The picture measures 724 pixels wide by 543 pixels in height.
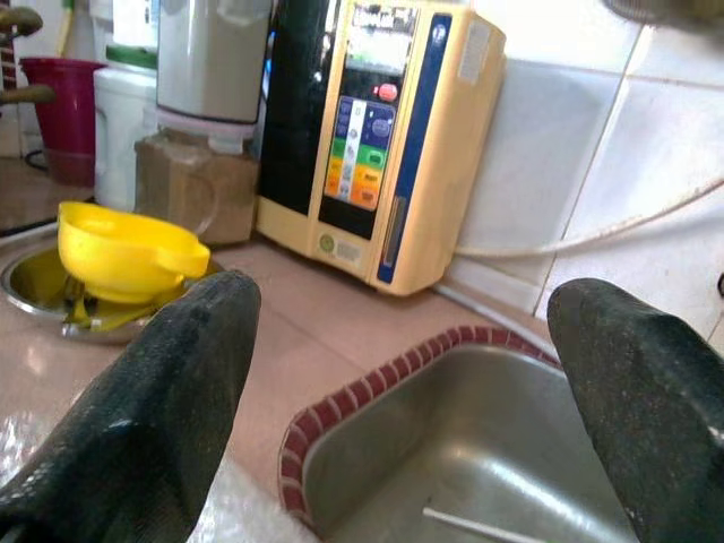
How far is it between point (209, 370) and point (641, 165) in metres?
0.51

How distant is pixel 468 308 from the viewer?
0.52 m

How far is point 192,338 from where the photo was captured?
0.07 meters

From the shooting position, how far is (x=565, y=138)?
19.57 inches

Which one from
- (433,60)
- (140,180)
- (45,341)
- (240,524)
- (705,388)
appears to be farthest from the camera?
(140,180)

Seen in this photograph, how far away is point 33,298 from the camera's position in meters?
0.35

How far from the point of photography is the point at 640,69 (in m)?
0.45

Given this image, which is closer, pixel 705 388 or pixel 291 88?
pixel 705 388

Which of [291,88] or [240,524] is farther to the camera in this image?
[291,88]

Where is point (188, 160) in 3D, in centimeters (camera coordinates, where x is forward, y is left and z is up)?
(46.7, 17.7, 10.7)

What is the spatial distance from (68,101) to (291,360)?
20.19 inches

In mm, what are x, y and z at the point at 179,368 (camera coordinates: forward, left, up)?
(64, 26, -15)

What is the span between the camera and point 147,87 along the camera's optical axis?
52.8 centimetres

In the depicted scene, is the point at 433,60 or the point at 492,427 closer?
the point at 433,60

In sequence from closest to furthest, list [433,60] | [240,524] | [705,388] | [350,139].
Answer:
[705,388] → [240,524] → [433,60] → [350,139]

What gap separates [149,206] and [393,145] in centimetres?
28.1

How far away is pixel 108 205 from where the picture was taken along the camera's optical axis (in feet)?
1.89

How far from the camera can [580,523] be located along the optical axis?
44.4 centimetres

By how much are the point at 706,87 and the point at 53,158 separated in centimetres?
77.7

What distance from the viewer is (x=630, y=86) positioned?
45.7 centimetres

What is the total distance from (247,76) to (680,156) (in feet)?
1.49

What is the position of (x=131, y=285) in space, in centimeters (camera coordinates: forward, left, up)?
(35.2, 17.8, -1.7)

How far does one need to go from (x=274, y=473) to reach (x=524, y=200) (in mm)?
414
